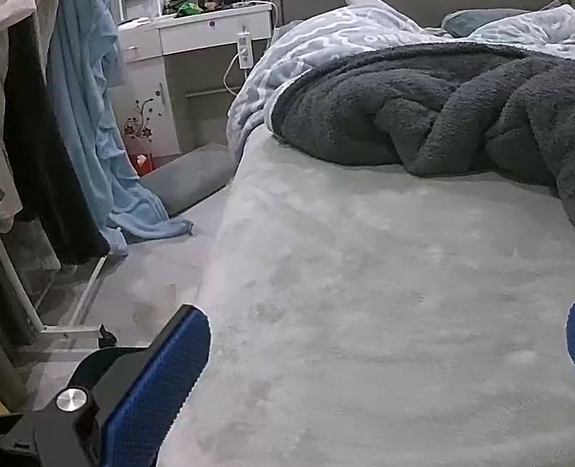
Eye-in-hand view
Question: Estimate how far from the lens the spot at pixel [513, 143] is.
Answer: About 50.9 centimeters.

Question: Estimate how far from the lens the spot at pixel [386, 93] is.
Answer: About 60.1 centimeters.

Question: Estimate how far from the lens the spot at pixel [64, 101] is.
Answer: About 114.4 centimeters.

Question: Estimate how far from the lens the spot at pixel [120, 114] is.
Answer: About 185.1 centimeters.

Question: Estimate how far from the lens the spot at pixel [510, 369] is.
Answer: About 29.0 centimeters.

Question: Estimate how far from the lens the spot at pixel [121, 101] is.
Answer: About 182.4 centimeters.

